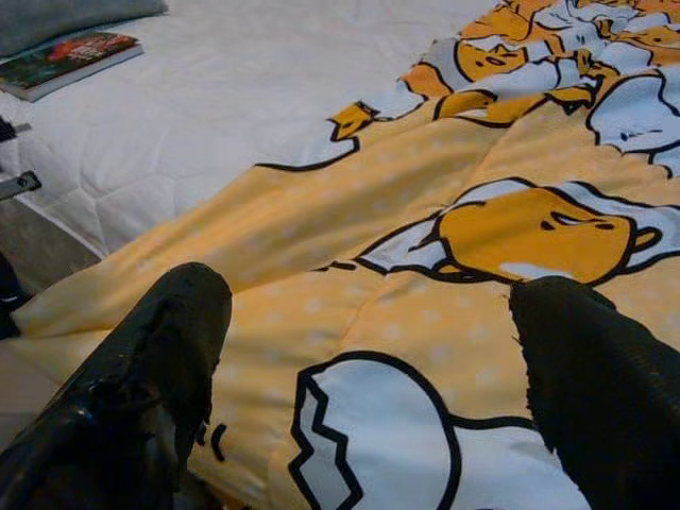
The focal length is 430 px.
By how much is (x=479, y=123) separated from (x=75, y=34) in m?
0.76

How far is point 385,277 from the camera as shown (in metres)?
0.30

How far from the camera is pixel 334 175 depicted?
14.98 inches

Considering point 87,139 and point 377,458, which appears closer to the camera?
point 377,458

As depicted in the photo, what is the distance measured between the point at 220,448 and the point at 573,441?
21.5 centimetres

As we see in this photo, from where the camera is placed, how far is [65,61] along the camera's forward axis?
26.68 inches

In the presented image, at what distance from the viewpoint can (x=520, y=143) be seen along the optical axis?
411 mm

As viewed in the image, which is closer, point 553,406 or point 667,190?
point 553,406

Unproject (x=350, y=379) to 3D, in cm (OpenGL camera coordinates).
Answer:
(0.6, -7.4, -24.8)

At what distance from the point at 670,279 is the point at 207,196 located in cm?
39.4

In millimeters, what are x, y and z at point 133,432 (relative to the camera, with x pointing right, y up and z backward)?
(-29, -26, -61)

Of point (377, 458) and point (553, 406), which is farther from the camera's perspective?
point (377, 458)

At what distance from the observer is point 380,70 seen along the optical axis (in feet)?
2.01

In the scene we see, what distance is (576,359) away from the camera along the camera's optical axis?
0.255 ft

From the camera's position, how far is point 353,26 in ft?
2.49

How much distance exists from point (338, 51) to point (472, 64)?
22.6cm

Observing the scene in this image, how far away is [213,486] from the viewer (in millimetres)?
251

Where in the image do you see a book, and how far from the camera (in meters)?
(69,63), 0.673 meters
